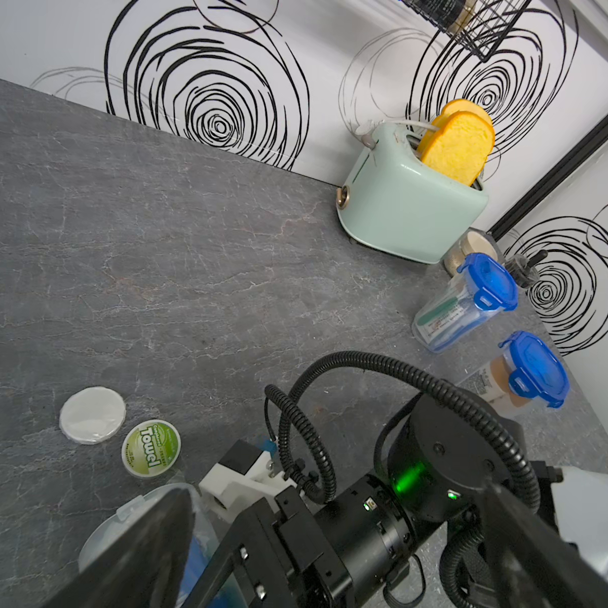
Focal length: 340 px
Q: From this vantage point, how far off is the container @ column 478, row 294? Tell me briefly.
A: Looks like 17.8 inches.
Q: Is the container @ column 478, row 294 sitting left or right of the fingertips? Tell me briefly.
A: Hmm, right.
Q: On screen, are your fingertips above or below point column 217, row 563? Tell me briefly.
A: The fingertips appear above point column 217, row 563 in the image.
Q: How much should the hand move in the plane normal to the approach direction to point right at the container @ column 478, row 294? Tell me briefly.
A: It's 7.5 inches to the right and 4.0 inches down.
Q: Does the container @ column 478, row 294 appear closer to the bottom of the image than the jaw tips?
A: No.
